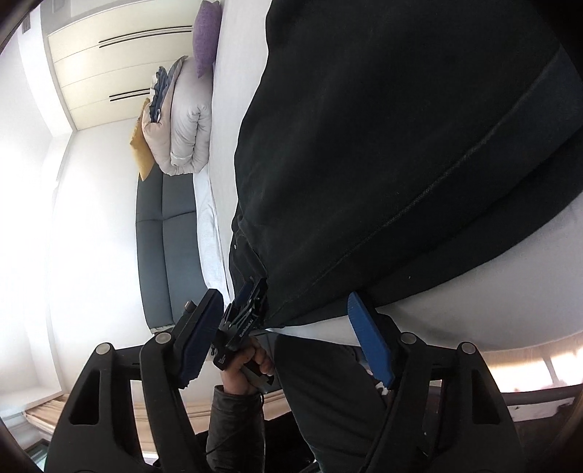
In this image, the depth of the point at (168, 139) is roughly 1.07 m.
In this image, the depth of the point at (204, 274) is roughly 1.44 m.
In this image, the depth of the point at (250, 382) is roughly 0.33 m.
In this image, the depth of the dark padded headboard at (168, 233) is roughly 1.76 m.
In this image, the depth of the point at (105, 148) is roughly 1.99 m.
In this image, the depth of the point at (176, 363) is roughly 0.06 m.
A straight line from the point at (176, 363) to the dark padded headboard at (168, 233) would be 1.97 m long.
